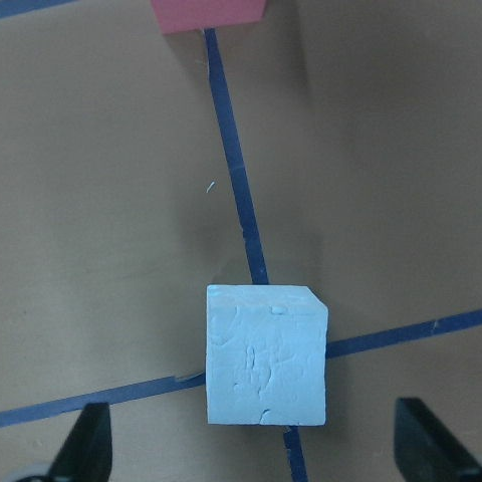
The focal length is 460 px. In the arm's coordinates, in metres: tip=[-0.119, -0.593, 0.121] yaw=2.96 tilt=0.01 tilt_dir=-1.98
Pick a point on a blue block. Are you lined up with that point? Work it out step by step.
Blue block: at (265, 330)
Spot straight below the gripper: (239, 347)
Gap right in the picture: about 0.013 m
Gap up in the picture: about 0.008 m
Picture right, in the arm's axes = (cos(yaw), sin(yaw)) = (cos(2.96), sin(2.96)) = (-0.984, 0.181)
Picture up, in the arm's axes = (-sin(yaw), cos(yaw)) = (-0.181, -0.984)
Move = gap right * picture right + gap up * picture up = 0.013 * (-0.984, 0.181) + 0.008 * (-0.181, -0.984) = (-0.014, -0.006) m
Goal = tip + move = (-0.119, -0.593) + (-0.014, -0.006) = (-0.133, -0.599) m
Length of the move = sqrt((-0.014)^2 + (-0.006)^2) = 0.015 m
Lined up (within 0.02 m)? 0.015 < 0.02, so yes
